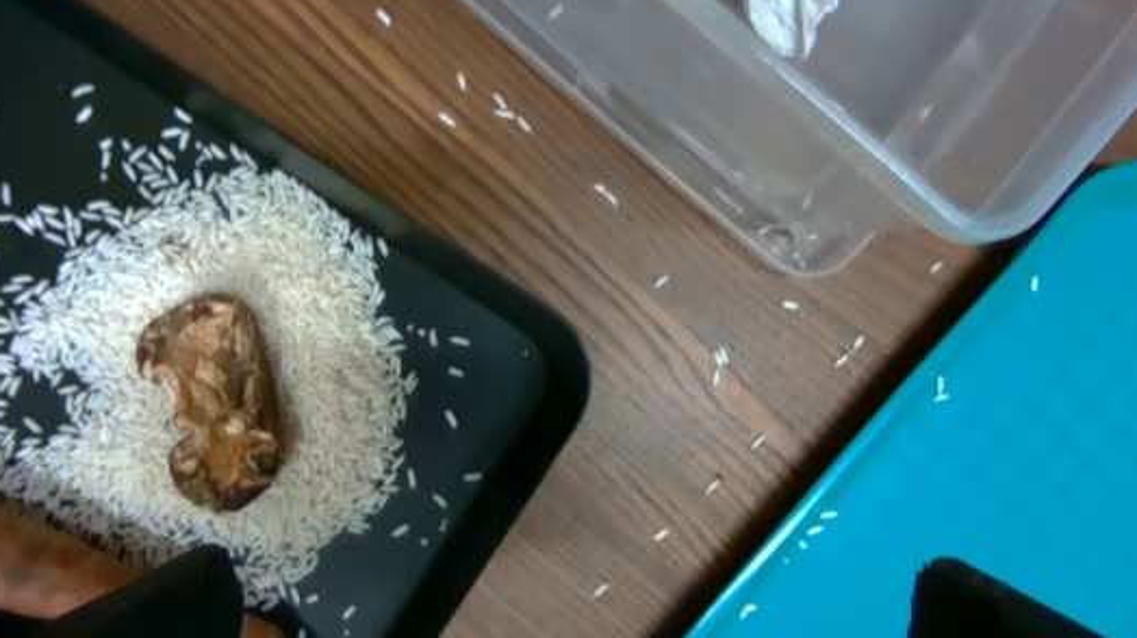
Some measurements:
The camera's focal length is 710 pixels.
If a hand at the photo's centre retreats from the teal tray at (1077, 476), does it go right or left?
Left.
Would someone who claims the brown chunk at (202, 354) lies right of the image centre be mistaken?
Yes.
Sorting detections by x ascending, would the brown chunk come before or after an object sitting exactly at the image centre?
Before.
